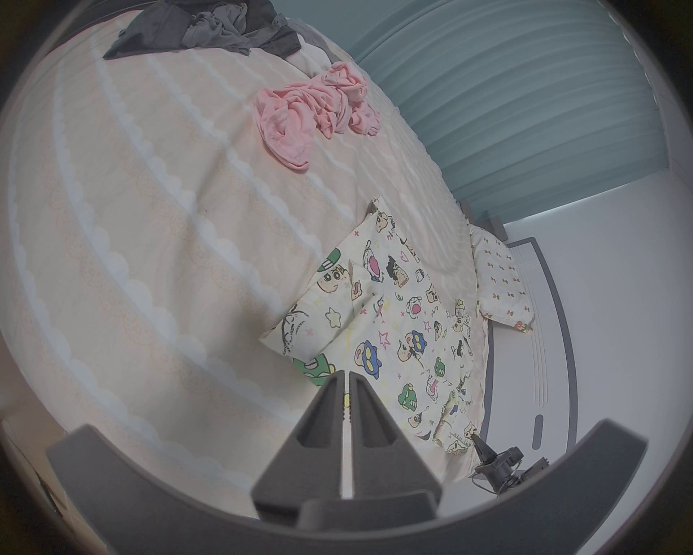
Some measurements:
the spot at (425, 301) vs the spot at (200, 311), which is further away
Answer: spot at (425, 301)
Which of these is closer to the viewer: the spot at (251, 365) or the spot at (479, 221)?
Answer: spot at (251, 365)
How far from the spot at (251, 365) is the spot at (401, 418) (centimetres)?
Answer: 22.1
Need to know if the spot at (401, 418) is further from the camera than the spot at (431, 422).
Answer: no
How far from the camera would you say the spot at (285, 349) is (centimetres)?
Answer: 13.8
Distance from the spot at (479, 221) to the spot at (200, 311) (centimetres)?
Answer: 188.1
